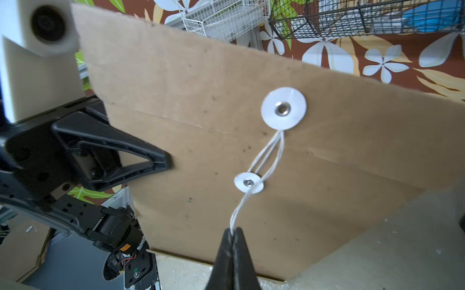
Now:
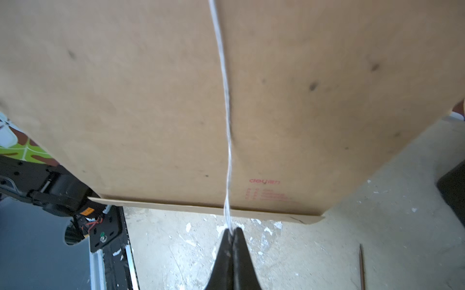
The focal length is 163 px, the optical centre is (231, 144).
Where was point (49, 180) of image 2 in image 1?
[101, 219]
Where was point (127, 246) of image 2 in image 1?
[156, 283]
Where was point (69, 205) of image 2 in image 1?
[111, 243]
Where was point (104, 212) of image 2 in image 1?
[138, 248]
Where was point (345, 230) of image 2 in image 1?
[367, 273]
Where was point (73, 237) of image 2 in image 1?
[110, 273]
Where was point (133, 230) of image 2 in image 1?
[162, 267]
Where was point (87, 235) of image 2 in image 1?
[122, 271]
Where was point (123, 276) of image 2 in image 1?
out of view
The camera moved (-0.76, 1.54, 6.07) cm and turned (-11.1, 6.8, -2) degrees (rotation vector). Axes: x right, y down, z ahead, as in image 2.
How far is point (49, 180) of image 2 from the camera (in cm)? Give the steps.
In image 1: (101, 219)
Lens distortion: small, but non-square pixels can throw off triangulation
Estimated depth ≈ 32.3 cm
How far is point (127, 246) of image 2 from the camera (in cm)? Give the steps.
In image 1: (156, 283)
Lens distortion: small, but non-square pixels can throw off triangulation
Estimated depth ≈ 36.6 cm
